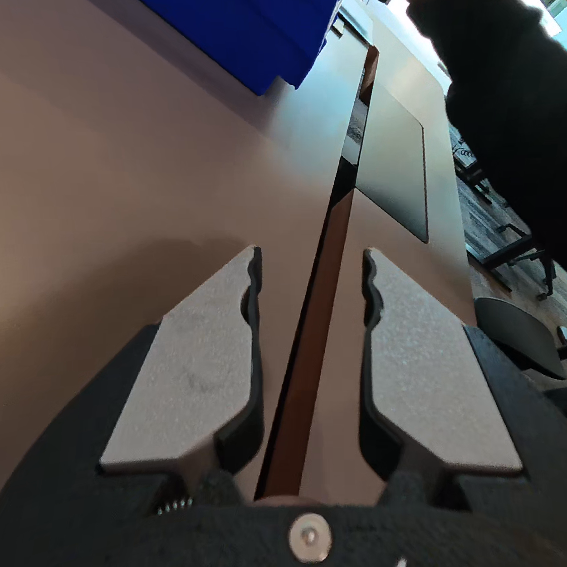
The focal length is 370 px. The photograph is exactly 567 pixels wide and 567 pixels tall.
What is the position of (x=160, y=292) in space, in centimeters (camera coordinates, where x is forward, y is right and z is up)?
(16.9, -5.4, -0.4)

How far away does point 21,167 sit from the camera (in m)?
0.16

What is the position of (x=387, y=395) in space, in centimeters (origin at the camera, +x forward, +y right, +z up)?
(7.3, 2.2, -2.3)

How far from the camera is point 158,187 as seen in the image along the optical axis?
0.20m

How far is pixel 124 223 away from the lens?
0.17 metres

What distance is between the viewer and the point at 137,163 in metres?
0.20

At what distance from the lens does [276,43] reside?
25.5 cm

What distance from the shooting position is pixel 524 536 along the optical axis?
0.05 meters

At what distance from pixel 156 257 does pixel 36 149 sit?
0.221 ft

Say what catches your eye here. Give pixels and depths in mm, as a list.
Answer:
- worktop (43, 178): 165 mm

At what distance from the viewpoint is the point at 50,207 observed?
0.16 meters

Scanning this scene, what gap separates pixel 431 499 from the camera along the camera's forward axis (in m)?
0.07
